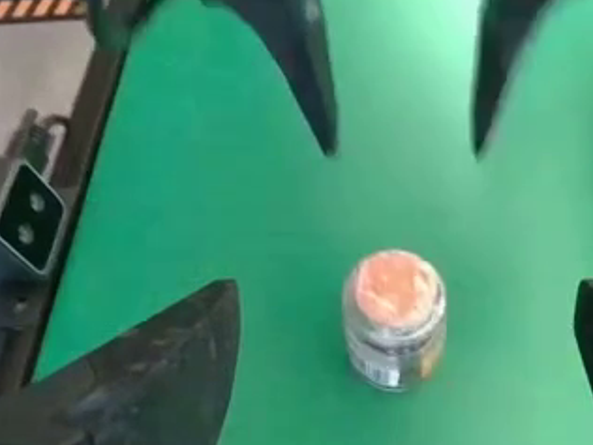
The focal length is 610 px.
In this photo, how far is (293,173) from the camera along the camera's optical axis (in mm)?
335

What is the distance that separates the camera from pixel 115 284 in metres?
0.312

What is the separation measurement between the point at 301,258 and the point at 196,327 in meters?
0.218

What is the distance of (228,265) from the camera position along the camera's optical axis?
0.308m

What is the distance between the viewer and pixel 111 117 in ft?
1.252

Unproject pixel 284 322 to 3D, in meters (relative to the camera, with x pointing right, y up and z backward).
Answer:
(-0.005, -0.046, -0.285)

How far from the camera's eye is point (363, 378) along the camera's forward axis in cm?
26.2

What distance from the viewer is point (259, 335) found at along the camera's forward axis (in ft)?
0.929

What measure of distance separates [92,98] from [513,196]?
0.842 ft

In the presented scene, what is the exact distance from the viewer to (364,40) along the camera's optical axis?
0.390 meters

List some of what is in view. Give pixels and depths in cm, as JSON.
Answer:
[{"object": "orange-brown cap", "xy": [395, 318], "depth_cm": 21.5}]

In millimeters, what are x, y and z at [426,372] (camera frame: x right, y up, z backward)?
(55, -62, -251)

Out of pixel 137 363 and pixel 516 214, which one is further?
pixel 516 214

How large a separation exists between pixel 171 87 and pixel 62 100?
0.214 feet

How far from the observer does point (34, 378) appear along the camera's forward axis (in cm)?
29.0

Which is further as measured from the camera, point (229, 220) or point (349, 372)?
point (229, 220)

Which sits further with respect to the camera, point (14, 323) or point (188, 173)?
point (188, 173)
